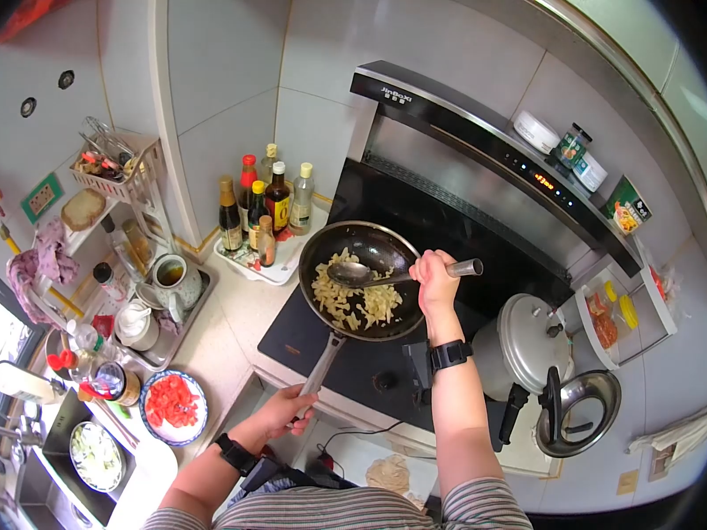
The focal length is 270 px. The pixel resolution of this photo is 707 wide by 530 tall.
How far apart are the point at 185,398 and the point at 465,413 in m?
0.571

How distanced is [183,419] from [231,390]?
14.3 cm

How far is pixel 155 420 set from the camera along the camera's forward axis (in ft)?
1.378

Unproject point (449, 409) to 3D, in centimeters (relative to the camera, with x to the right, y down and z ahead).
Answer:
(13.8, 20.0, 32.6)

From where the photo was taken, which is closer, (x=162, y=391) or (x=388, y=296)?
(x=162, y=391)

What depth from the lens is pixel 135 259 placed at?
0.569 m

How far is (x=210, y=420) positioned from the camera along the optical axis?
486mm

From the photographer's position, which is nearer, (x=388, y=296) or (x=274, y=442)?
(x=388, y=296)

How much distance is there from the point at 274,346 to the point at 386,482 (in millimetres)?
1111

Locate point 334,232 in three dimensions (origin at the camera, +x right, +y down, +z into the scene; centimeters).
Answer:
(-5.1, -8.7, 73.2)

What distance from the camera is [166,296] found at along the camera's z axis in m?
0.532

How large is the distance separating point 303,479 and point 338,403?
21.8 cm

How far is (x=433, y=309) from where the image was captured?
0.384 m

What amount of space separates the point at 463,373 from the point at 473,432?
88mm

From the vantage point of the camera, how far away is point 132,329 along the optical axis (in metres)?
0.474

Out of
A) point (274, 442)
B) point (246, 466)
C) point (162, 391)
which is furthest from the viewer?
point (274, 442)

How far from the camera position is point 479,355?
615 mm

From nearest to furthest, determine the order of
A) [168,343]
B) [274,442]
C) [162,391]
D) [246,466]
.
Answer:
[246,466]
[162,391]
[168,343]
[274,442]

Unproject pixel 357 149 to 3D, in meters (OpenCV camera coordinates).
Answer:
(0.014, -0.299, 0.661)

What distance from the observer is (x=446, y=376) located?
35.3 cm

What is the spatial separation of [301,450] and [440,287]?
1.199 meters

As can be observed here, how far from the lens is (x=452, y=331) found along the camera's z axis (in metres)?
0.369
